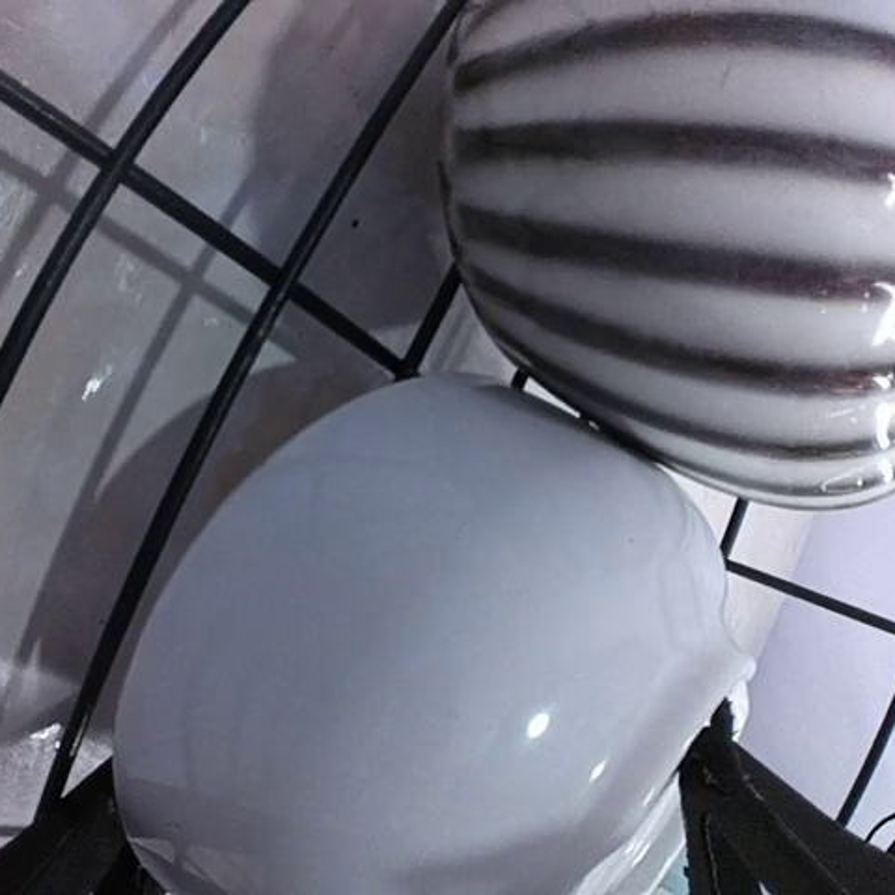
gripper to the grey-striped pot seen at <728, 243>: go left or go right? Should be right.
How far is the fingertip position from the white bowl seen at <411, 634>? About 44mm.
